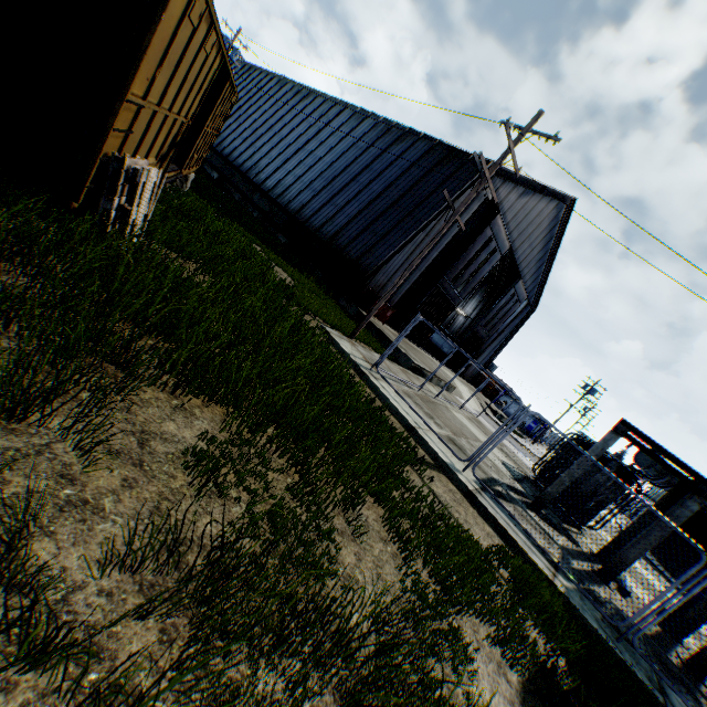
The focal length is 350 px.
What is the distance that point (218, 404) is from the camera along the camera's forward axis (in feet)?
13.1

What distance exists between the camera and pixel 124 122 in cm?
463

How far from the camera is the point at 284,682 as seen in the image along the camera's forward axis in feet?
7.00

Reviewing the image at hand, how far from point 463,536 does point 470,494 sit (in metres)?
2.56

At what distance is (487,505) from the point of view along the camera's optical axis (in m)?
7.57

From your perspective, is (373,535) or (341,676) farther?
(373,535)

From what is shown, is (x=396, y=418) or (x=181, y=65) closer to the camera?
(x=181, y=65)

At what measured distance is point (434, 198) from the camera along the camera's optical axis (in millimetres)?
20391

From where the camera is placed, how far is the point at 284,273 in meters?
15.7

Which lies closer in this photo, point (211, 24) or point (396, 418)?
point (211, 24)

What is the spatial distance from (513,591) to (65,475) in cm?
588

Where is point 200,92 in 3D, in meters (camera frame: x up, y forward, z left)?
(5.57, 7.54, 3.26)

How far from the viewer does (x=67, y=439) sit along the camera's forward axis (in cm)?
243

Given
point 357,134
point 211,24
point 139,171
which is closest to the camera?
point 139,171

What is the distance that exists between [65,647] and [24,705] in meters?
0.39

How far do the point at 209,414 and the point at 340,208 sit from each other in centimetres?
2175

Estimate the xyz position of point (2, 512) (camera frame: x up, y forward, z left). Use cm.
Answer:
(-83, 185, 184)

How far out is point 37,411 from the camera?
228 cm

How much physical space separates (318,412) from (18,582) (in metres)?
3.73

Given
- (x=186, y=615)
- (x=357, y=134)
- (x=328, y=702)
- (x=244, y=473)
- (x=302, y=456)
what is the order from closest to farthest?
1. (x=186, y=615)
2. (x=328, y=702)
3. (x=244, y=473)
4. (x=302, y=456)
5. (x=357, y=134)

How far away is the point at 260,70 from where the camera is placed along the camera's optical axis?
37219mm

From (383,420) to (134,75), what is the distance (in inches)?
254

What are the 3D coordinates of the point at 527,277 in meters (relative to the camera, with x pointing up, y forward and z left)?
(7.08, 33.09, -16.29)
